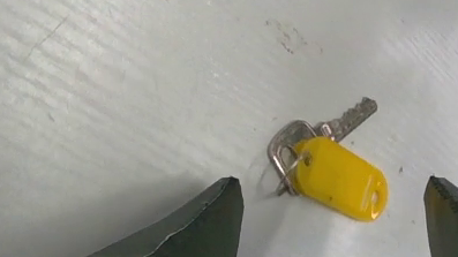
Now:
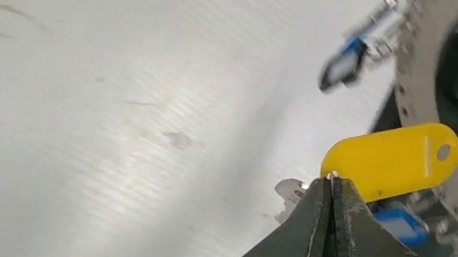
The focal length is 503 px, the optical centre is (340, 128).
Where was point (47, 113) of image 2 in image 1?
out of view
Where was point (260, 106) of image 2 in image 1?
[390, 1]
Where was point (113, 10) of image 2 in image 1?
out of view
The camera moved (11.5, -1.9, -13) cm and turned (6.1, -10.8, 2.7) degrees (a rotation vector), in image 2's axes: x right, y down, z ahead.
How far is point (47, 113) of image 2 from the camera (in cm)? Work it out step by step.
Match in image 1: out of view, so can't triangulate
Depth ≈ 28.0 cm
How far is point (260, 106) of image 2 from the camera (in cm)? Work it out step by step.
Match in image 1: (390, 1)
Lens distortion: small
Without the rotation = (390, 1) rotated by (-6.1, 10.8, -2.7) degrees = (482, 49)
Parallax in x = 482 − 260 = 222 px
Pixels from centre = 482 − 340 = 142 px
Depth = (focal length × move right − pixels from centre × move ahead) / parallax = (503 × 11.5 − 142 × (-13)) / 222 = (5784.5 − (-1846)) / 222 = 7630.5 / 222 = 34.4 cm
